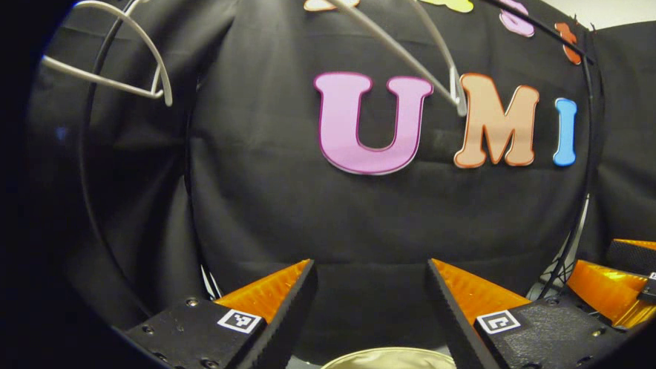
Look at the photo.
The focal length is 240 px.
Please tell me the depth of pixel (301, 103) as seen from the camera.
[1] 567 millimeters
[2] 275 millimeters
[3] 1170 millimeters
1
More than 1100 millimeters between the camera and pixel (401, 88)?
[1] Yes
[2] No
2
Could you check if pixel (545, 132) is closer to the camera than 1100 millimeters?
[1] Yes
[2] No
1
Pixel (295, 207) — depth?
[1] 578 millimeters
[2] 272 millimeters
1
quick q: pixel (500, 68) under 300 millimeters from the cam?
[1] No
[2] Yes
1
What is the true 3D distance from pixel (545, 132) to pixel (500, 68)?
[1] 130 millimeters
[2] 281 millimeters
2
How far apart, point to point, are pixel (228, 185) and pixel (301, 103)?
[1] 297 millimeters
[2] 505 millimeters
1
